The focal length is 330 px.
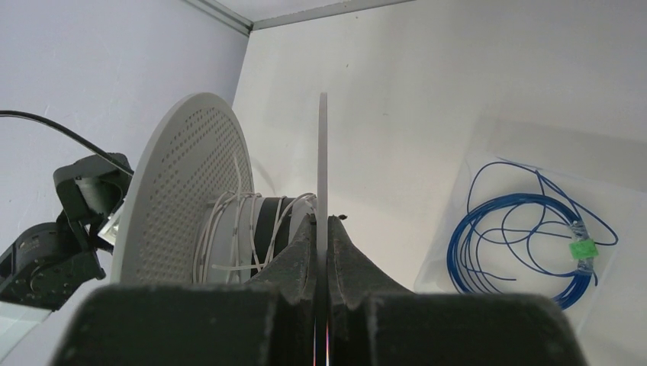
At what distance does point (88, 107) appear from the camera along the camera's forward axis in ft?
2.122

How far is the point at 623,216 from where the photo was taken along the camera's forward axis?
0.981ft

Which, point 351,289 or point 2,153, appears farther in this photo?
point 2,153

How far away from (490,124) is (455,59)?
10.6cm

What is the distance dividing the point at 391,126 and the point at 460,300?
0.469 metres

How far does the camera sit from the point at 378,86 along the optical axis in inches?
20.15

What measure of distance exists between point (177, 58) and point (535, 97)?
712 millimetres

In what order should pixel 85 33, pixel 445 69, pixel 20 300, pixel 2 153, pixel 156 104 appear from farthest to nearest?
pixel 156 104 > pixel 85 33 > pixel 2 153 > pixel 445 69 > pixel 20 300

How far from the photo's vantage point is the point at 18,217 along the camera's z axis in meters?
0.608

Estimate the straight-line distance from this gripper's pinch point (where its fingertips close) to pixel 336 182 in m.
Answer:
0.393

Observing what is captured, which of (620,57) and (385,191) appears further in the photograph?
(385,191)

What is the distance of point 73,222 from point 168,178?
27.5cm

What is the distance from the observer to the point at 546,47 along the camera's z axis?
362mm

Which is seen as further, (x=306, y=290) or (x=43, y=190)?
(x=43, y=190)

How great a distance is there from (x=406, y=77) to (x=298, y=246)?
0.435m

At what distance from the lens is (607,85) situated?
0.321m

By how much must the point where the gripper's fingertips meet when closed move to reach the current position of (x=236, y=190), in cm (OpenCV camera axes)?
(-5.4, -1.2, 5.3)

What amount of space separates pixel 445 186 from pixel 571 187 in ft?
0.426

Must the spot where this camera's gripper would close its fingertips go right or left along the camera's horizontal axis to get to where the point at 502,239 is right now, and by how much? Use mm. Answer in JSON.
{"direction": "right", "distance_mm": 196}

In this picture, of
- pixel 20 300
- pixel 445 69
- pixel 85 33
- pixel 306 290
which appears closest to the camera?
pixel 306 290

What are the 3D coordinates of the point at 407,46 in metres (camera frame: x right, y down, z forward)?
(0.120, -0.203, 0.486)

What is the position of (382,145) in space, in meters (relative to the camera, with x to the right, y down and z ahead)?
(0.084, -0.056, 0.492)

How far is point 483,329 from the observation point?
1.22 inches

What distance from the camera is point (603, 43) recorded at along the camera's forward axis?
328mm

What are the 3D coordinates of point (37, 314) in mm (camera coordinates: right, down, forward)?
(-294, 134, 332)

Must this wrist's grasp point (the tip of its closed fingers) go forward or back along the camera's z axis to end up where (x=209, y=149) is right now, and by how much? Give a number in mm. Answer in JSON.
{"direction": "forward", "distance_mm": 20}

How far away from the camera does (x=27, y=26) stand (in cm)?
56.3
